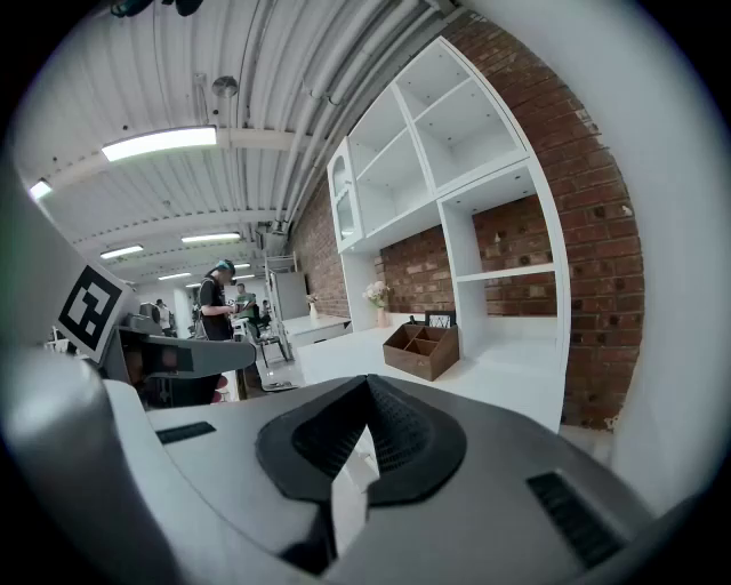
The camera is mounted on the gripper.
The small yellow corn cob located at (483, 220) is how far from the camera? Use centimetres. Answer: Not in view.
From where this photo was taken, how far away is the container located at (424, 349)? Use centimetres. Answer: 48.7 centimeters.
